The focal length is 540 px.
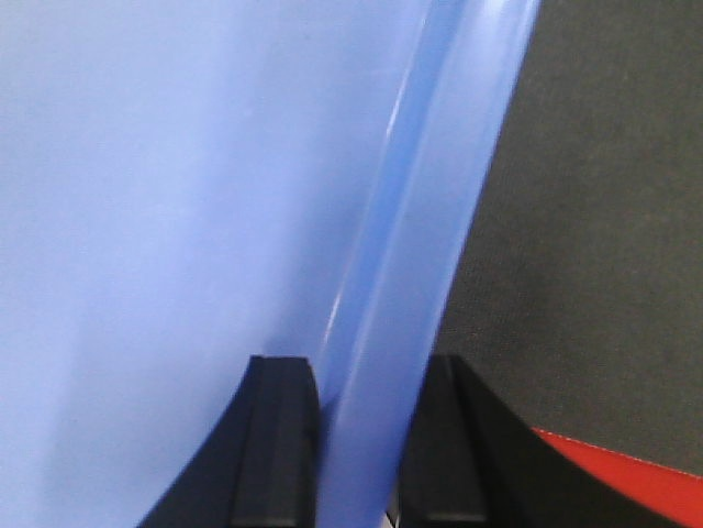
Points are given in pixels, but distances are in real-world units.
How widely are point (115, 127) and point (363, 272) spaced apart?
0.078 metres

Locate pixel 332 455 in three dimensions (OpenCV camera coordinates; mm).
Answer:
(-3, 39, 101)

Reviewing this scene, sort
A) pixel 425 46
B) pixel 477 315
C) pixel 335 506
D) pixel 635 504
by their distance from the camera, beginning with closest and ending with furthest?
pixel 635 504 < pixel 335 506 < pixel 425 46 < pixel 477 315

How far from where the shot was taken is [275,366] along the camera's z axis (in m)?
0.103

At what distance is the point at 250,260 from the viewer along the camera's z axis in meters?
0.152

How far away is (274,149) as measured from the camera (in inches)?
5.99

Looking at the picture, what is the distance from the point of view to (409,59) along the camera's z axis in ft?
0.500

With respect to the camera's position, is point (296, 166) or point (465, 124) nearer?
point (465, 124)

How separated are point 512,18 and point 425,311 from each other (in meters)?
0.063

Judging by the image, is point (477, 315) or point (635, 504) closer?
point (635, 504)

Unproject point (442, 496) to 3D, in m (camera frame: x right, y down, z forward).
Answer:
(0.012, 0.034, 0.073)

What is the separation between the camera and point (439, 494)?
0.242 feet

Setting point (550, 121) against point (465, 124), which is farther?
point (550, 121)

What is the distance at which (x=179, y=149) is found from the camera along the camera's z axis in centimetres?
15.0

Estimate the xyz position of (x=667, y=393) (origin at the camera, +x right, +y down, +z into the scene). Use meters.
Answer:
(0.179, 0.083, 0.310)

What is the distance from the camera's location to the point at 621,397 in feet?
1.034

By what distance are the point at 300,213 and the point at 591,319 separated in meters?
0.229

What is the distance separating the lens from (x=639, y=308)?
0.314 meters

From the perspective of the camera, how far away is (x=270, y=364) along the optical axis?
10.4 centimetres

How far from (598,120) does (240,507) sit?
335 mm

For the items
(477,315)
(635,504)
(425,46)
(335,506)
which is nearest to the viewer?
(635,504)
